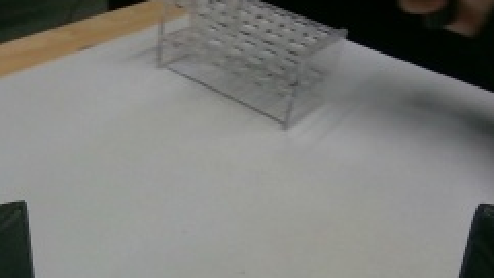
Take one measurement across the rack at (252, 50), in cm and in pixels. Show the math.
Real span: about 9.3 cm
Edges: (226, 94), (259, 1)
Apparent span = sqrt((259 - 226)^2 + (94 - 1)^2) = 99 px
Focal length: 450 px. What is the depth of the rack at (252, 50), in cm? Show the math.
Distance from the camera = focal length * real span / apparent span = 450 * 9.3 / 99 = 42.3 cm
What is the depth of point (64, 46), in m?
0.51
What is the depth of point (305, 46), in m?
0.38
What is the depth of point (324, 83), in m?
0.48
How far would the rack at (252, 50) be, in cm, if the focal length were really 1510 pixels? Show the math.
Distance from the camera = focal length * real span / apparent span = 1510 * 9.3 / 99 = 141.8 cm
